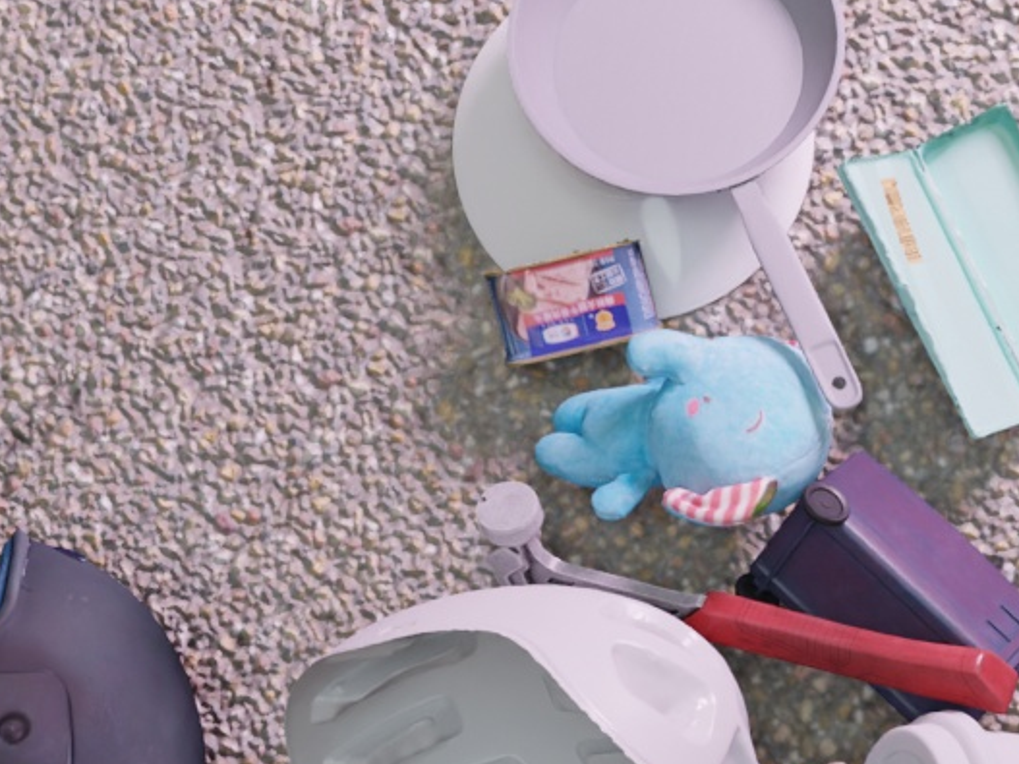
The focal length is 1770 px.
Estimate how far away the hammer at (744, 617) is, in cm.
101.2
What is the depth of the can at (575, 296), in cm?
108.1
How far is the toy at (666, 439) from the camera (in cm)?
104.1
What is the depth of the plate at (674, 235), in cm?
110.4
